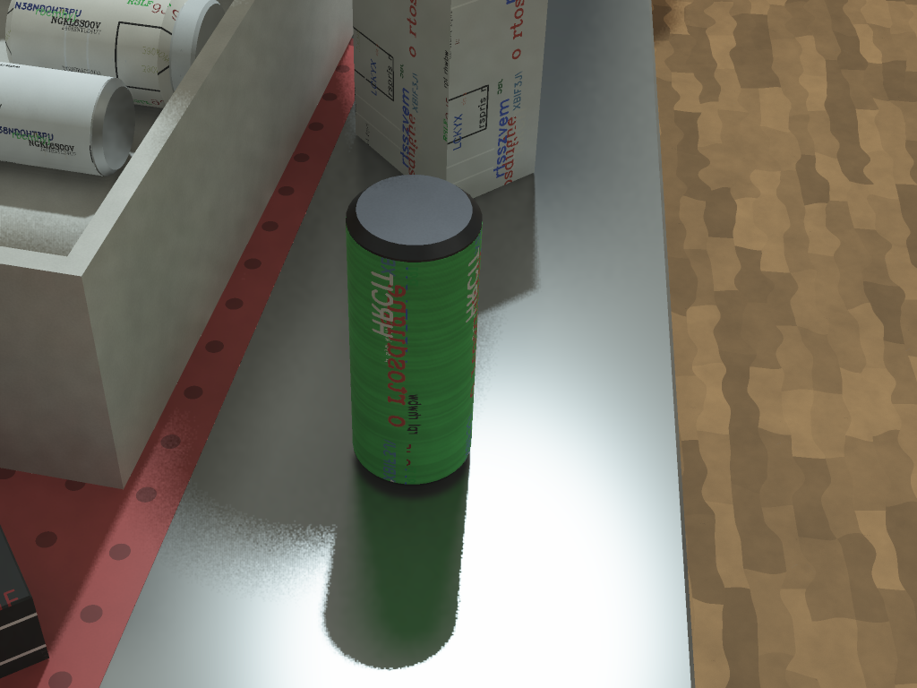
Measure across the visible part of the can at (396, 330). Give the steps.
Actual size ~ 5.1 cm
Opposite edges: (349, 330), (476, 330)
Apparent size = 476 - 349 = 127 px
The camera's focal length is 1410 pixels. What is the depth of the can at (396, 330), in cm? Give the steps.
Distance from the camera = focal length * actual size / apparent size = 1410 * 5.1 / 127 = 56.6 cm
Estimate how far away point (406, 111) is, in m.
0.758
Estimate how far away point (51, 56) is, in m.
0.790
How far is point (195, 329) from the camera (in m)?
0.677
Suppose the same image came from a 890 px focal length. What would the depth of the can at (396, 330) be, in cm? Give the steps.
Distance from the camera = focal length * actual size / apparent size = 890 * 5.1 / 127 = 35.7 cm
